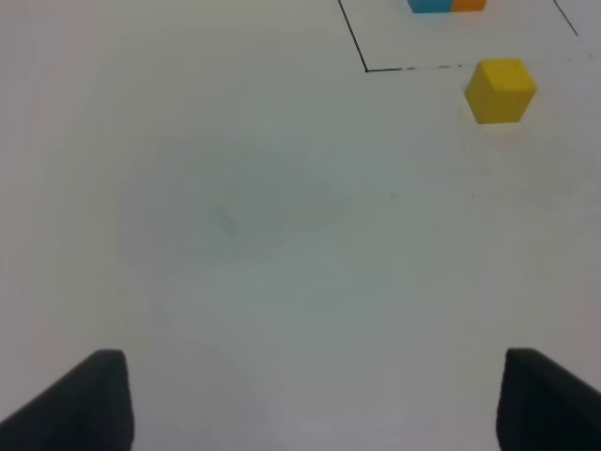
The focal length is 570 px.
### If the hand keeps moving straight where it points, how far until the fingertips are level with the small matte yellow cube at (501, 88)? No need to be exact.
15 in.

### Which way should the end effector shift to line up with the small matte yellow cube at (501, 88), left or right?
Right.

